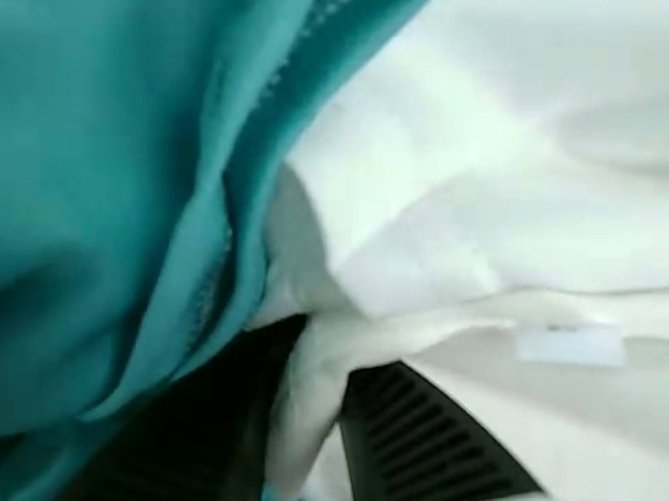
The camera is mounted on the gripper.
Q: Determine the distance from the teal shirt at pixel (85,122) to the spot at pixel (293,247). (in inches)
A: About 1.4 inches.
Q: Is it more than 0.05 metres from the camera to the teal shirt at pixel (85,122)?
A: yep
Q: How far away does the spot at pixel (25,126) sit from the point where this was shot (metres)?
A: It's roughly 0.078 metres from the lens.
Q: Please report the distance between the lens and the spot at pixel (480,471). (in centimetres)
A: It's 9.0 centimetres away.
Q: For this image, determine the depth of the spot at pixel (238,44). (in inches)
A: It's roughly 3.2 inches from the lens.
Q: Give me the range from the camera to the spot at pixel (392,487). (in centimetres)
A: Close to 8.8 centimetres.
